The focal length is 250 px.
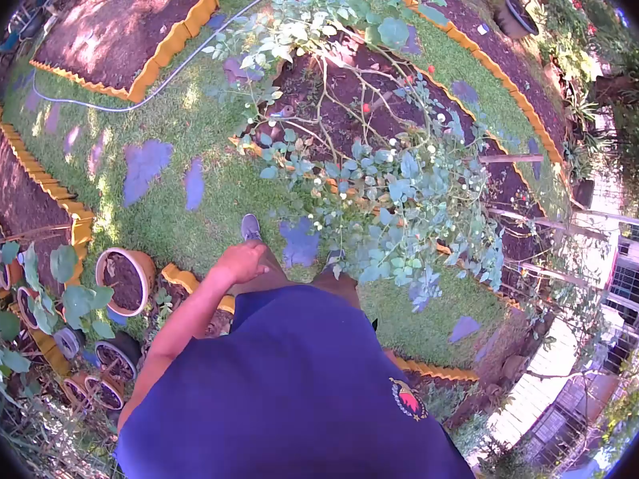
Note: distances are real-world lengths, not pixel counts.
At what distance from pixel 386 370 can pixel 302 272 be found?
1178mm

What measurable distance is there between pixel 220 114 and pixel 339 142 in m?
0.739

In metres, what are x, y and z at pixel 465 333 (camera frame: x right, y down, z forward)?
(1.348, 0.880, 1.857)

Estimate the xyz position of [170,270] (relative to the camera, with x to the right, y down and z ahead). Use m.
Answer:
(-0.856, 0.181, 1.214)

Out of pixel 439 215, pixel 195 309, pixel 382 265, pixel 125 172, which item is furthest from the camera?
pixel 125 172

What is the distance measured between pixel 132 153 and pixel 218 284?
1379 mm

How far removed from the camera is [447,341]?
6.064 ft

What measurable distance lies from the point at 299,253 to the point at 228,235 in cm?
42.5

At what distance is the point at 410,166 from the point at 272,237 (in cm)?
100.0

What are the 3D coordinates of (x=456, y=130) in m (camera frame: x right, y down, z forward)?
(0.558, -0.440, 0.812)

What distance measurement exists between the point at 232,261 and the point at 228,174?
997 millimetres

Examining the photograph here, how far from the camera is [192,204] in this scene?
1.281m

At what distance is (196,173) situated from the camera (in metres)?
1.252

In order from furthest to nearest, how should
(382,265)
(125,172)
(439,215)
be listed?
(125,172) > (439,215) > (382,265)

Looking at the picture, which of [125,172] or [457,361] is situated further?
[457,361]

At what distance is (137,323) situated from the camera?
1.308 metres

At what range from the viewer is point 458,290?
174.9 cm

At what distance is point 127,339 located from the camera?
1328 millimetres

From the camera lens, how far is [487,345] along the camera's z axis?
6.681 feet

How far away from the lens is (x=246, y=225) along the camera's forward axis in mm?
1321

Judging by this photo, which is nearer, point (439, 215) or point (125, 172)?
point (439, 215)

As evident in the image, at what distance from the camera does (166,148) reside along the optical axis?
3.940 ft
